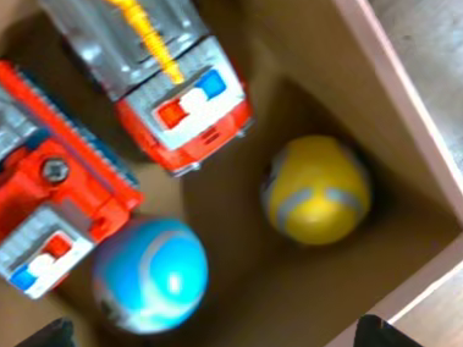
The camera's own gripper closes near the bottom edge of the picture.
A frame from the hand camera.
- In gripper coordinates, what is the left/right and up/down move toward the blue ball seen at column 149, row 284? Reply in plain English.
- Move the gripper 3.3 cm left and 4.7 cm down.
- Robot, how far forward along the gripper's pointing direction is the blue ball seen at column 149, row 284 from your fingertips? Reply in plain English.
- The blue ball seen at column 149, row 284: 8.0 cm.
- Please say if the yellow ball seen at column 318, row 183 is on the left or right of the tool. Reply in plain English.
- For the yellow ball seen at column 318, row 183, it's right.
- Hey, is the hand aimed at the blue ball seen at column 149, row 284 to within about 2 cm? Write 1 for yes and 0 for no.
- 0
